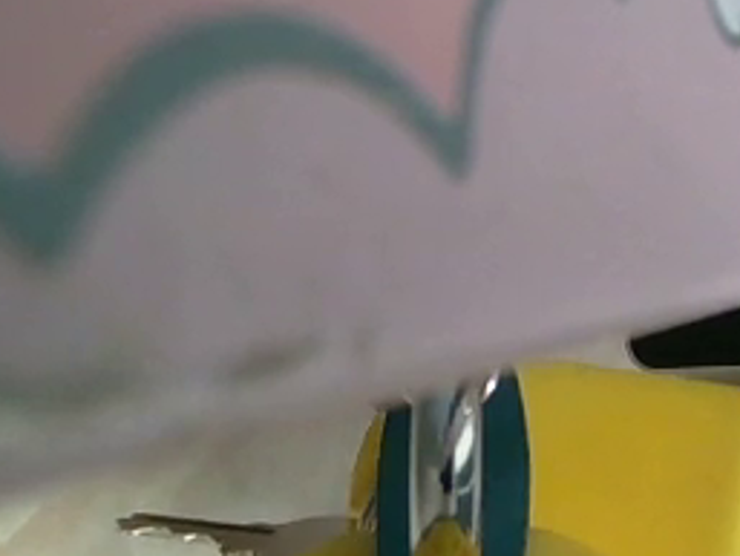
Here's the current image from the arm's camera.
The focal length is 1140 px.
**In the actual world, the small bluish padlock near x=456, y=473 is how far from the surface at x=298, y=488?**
13.9 cm

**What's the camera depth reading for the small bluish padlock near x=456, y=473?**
8.2 cm

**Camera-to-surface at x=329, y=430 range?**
22.8 cm

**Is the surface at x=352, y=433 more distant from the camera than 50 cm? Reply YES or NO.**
NO

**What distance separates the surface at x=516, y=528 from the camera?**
8.6 cm

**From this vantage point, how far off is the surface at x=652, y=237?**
8.5 cm

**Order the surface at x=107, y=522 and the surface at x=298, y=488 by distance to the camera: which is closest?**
The surface at x=107, y=522

